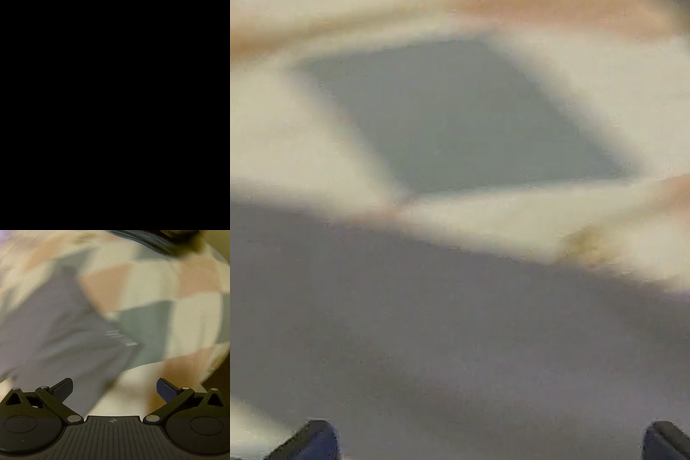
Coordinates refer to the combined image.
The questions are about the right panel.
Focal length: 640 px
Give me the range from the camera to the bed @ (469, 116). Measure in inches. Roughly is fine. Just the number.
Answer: 15
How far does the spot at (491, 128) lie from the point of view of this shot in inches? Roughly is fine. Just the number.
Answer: 14
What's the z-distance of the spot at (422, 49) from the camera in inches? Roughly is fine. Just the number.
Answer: 15
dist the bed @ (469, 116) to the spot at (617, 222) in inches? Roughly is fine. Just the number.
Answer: 4
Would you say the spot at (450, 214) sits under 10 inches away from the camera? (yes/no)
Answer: no
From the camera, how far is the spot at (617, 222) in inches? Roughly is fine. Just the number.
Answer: 13
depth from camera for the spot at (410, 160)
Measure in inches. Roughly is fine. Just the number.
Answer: 14
